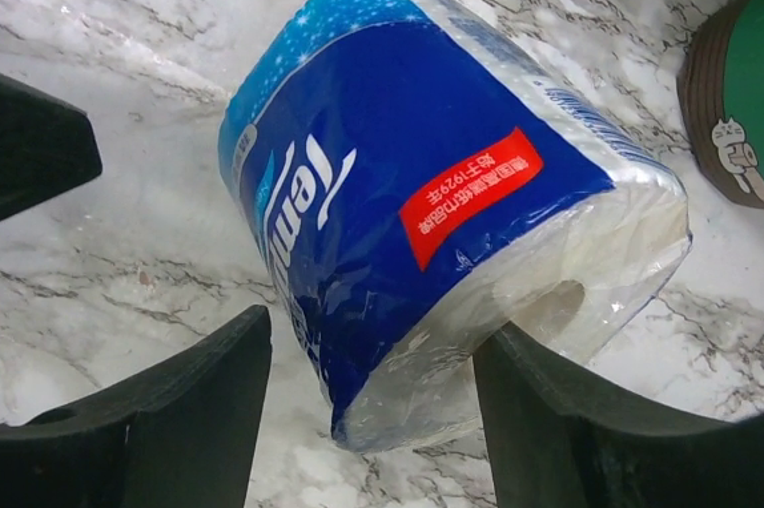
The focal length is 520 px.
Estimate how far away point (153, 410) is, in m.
0.078
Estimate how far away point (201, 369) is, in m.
0.098
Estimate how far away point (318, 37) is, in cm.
14.2
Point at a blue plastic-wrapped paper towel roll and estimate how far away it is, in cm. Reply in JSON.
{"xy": [433, 196], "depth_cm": 10.4}
